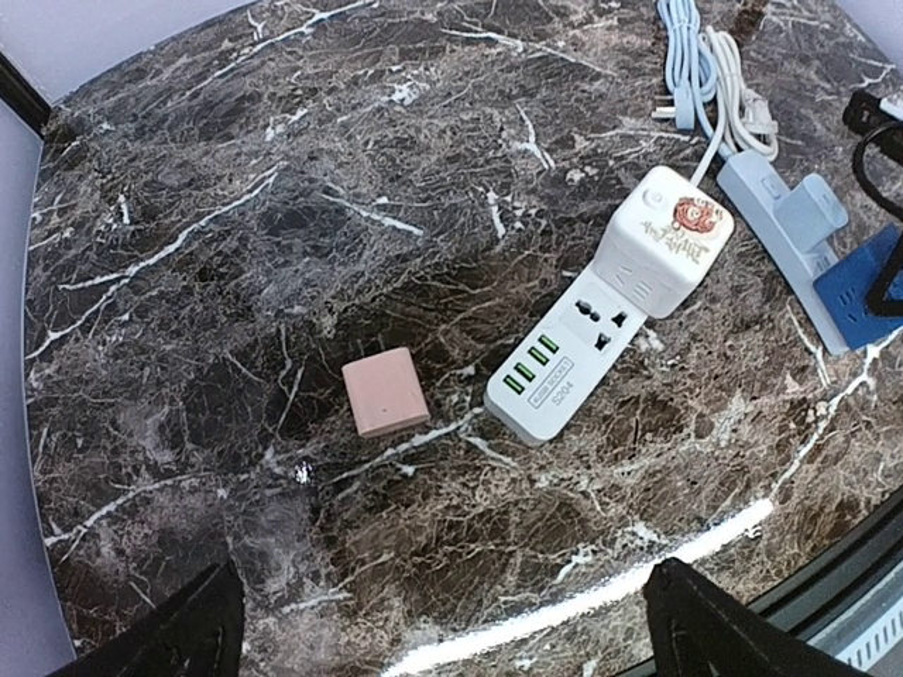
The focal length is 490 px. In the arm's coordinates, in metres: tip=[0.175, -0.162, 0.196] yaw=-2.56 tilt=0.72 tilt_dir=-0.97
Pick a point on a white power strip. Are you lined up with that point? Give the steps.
White power strip: pixel (669, 232)
Spot straight below the gripper: (454, 527)
Offset right in the image ≈ 0.113 m
Offset up in the image ≈ 0.142 m
Image right, in the arm's axes = (cos(yaw), sin(yaw)) = (cos(-2.56), sin(-2.56)) = (-0.836, -0.549)
Image up, in the arm's axes = (-sin(yaw), cos(yaw)) = (0.549, -0.836)
Move = offset right × image right + offset up × image up = 0.113 × (-0.836, -0.549) + 0.142 × (0.549, -0.836) = (-0.017, -0.181) m
New position = tip + move = (0.175, -0.162) + (-0.017, -0.181) = (0.158, -0.343) m
Distance to move = √((-0.017)² + (-0.181)²) = 0.182 m
Lined up (within 0.02 m)? 0.182 ≥ 0.02, so no
